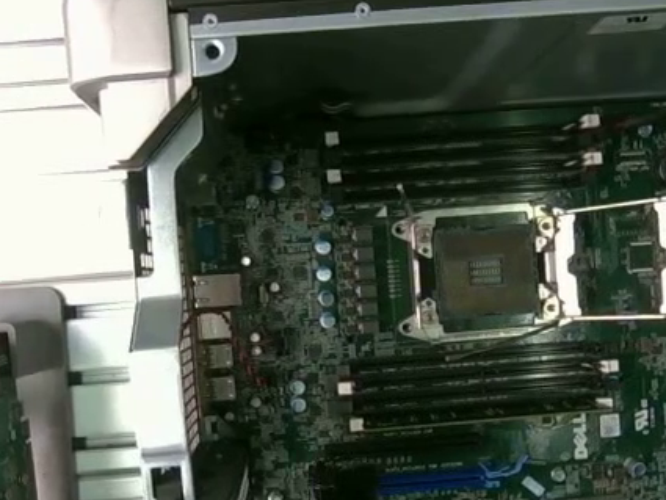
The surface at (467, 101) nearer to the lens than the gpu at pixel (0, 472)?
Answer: no
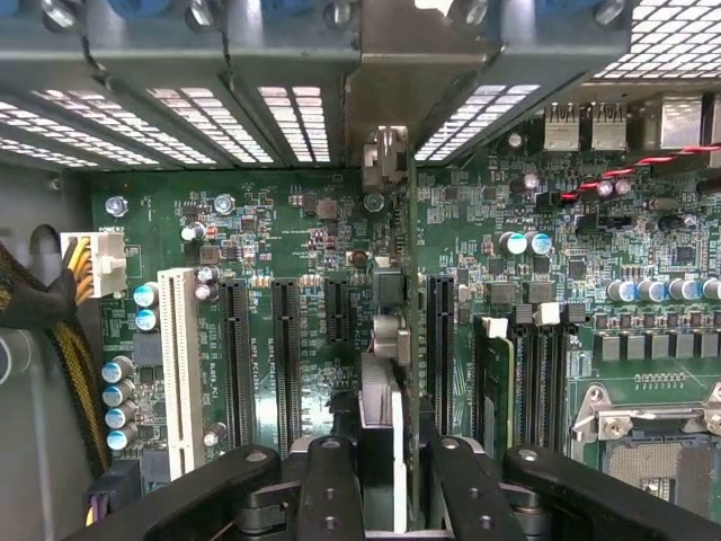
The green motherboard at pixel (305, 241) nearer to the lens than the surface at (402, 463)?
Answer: no
